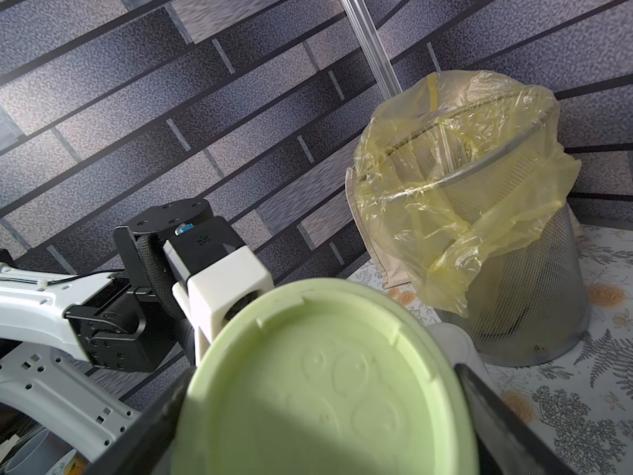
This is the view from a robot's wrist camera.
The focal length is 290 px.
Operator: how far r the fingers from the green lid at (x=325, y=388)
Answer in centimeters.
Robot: 1.3 cm.
